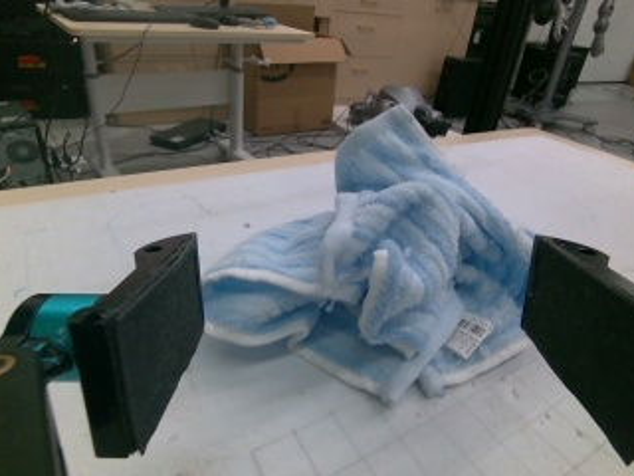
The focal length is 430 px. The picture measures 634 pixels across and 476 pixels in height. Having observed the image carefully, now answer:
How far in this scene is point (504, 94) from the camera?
141.0 cm

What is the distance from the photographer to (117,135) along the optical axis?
2.235 m

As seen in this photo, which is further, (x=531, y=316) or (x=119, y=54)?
(x=119, y=54)

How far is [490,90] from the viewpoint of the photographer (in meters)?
1.404

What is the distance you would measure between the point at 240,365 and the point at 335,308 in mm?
61

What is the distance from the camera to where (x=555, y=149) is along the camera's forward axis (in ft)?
1.920

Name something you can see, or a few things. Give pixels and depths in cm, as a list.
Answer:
- towel [397,268]: 19.1 cm

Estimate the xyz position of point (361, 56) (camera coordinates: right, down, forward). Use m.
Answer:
(0.295, -1.197, 2.832)

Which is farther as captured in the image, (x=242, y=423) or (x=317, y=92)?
(x=317, y=92)

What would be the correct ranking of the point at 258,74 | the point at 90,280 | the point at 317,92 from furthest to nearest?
the point at 317,92, the point at 258,74, the point at 90,280

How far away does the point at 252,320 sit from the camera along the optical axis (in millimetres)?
201

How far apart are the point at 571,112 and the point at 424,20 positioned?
4.834 feet

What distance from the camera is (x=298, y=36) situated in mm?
1569

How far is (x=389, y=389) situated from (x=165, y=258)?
0.148m

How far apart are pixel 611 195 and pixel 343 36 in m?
2.561

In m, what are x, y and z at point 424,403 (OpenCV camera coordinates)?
(0.052, 0.079, 0.204)

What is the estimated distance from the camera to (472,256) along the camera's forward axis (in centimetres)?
23.9

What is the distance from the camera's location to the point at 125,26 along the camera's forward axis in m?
1.361
